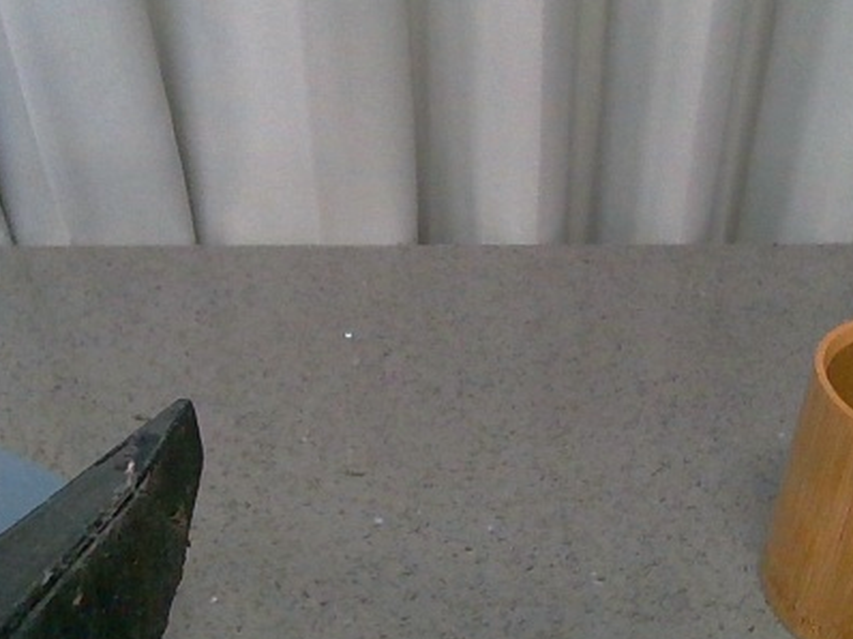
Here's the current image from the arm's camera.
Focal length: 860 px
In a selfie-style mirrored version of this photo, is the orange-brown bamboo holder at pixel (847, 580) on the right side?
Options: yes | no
no
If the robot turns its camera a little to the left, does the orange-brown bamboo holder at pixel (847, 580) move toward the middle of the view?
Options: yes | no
no
